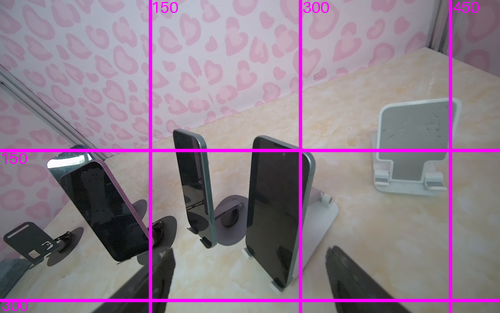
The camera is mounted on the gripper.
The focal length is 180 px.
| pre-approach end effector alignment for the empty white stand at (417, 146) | right by 8 inches, then up by 0 inches |
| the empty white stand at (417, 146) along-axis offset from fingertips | 5 inches |
